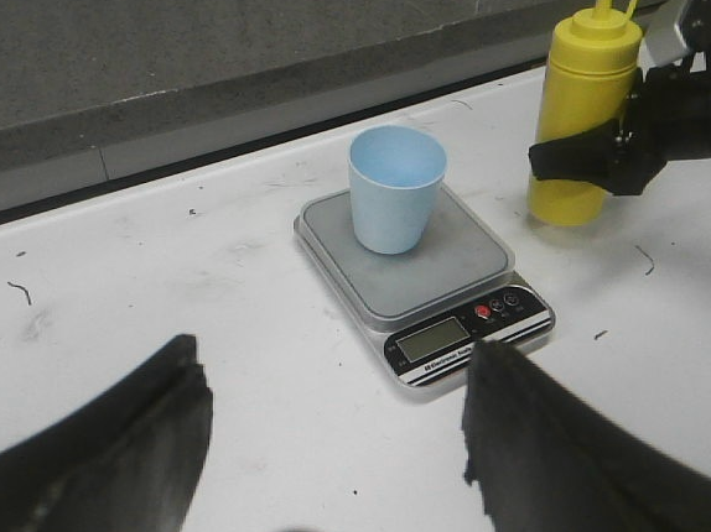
Prompt: What depth does the camera see the surface at (x=373, y=17) at, in cm? Round it. Leave out the unit.
Response: 65

Prompt: Measure the straight-line distance from the surface at (x=653, y=212) to the surface at (x=342, y=401). Give it in cm. Round it. Leave out the unit.
Response: 38

Prompt: Of the two, the surface at (x=342, y=401) and the surface at (x=457, y=172), which one is farther back?
Response: surface at (x=457, y=172)

Prompt: The surface at (x=269, y=399) or the surface at (x=653, y=212), farther from camera?
Response: surface at (x=653, y=212)

Prompt: How far off is the surface at (x=460, y=526) from whoever took this picture, in cm? Round it. Leave out the unit.
Response: 39

Prompt: What is the distance between the camera and the surface at (x=685, y=489), in cm? Round it. Leave out the unit.
Response: 7

